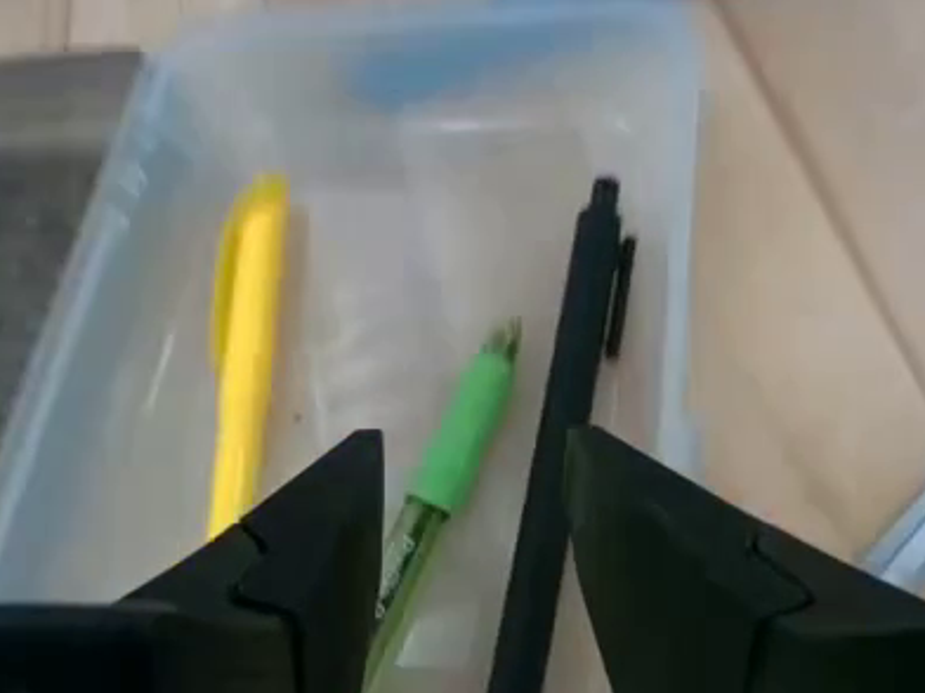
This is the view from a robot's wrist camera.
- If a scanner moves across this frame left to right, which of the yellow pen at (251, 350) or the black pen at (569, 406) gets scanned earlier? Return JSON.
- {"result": "the yellow pen"}
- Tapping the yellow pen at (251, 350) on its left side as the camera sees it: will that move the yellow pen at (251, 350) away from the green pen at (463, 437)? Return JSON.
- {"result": "no"}
